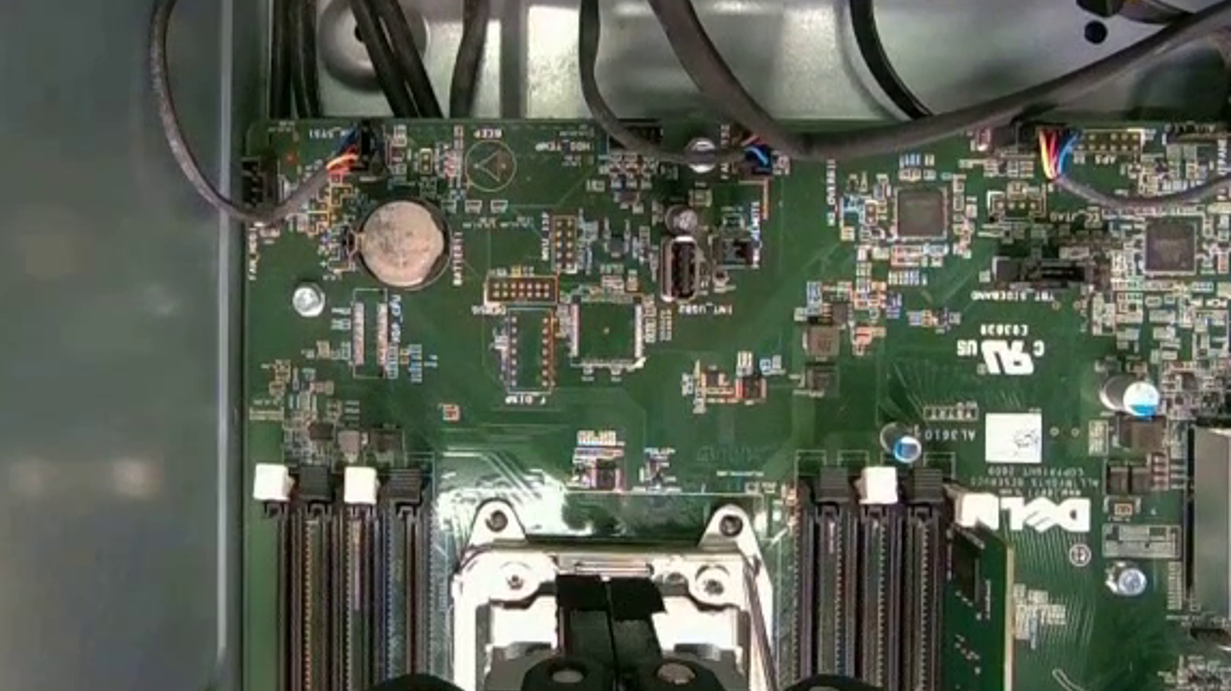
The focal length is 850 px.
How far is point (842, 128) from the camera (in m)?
0.201
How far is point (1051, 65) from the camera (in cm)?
21.3
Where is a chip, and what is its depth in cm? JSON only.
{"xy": [1171, 237], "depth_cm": 19.7}
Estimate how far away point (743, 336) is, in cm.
20.3
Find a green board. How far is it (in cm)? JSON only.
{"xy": [539, 377], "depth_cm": 20.5}
